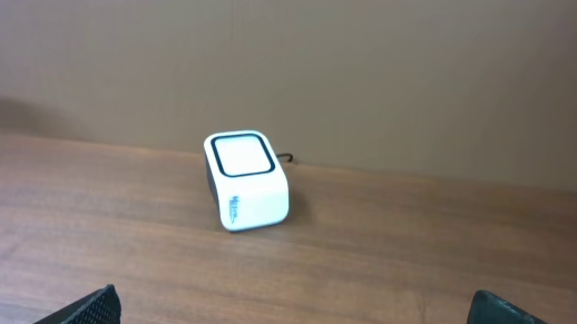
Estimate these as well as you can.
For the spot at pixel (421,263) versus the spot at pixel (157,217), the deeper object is the spot at pixel (157,217).
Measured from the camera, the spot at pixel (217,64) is 60.0 centimeters away.
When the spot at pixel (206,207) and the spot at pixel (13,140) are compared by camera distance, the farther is the spot at pixel (13,140).
